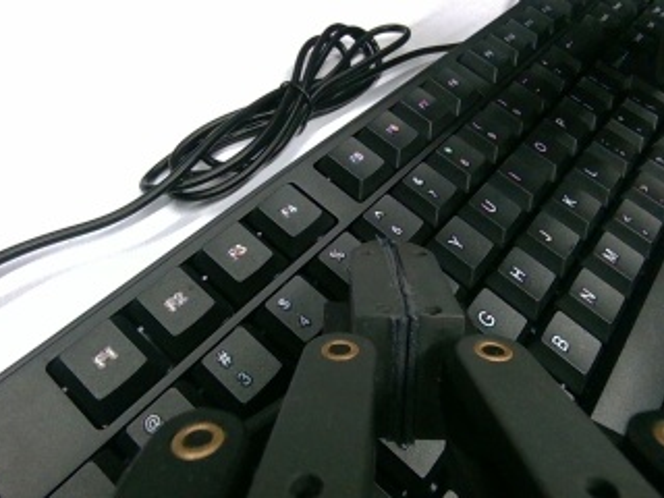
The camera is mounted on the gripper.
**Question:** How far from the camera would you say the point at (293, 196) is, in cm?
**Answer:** about 13 cm

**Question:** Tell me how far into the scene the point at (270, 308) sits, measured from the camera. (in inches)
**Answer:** about 4 in

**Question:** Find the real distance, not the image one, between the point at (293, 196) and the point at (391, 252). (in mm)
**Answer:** about 40 mm

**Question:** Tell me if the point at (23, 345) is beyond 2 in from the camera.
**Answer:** yes

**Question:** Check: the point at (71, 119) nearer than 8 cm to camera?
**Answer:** no

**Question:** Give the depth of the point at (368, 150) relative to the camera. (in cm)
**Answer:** about 14 cm

